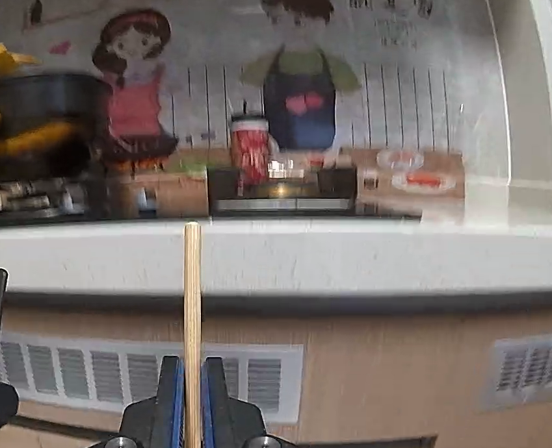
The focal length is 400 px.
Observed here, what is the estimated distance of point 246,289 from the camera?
0.306 metres

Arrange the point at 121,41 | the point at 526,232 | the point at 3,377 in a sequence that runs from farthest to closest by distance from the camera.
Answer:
the point at 121,41
the point at 3,377
the point at 526,232

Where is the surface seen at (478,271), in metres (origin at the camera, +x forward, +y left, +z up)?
(0.307, -0.174, -0.035)

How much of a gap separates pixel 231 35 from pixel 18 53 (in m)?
0.567

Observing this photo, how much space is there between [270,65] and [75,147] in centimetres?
48.4

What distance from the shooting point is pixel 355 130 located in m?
0.878

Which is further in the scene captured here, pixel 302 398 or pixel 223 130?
pixel 223 130

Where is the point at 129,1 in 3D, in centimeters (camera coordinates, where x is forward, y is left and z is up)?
(83.2, 32.9, 56.3)

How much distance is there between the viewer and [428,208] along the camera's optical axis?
87.9 centimetres

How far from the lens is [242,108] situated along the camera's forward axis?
0.868 metres

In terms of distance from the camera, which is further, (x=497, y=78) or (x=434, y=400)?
(x=497, y=78)

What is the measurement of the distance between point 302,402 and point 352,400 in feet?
0.156

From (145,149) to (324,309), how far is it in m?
0.679

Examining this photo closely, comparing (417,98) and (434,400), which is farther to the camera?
(417,98)

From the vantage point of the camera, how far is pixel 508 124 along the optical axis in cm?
87.7

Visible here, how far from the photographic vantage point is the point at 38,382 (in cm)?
33.6

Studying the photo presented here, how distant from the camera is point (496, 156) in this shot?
0.890 meters

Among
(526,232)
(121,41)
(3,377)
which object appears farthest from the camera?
(121,41)

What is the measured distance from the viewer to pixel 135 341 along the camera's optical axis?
13.13 inches

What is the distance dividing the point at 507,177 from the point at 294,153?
0.555 meters

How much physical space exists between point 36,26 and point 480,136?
1.155 metres

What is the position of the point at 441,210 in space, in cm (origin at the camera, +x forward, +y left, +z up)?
(87.7, -38.7, 3.7)

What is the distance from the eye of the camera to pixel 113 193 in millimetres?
863
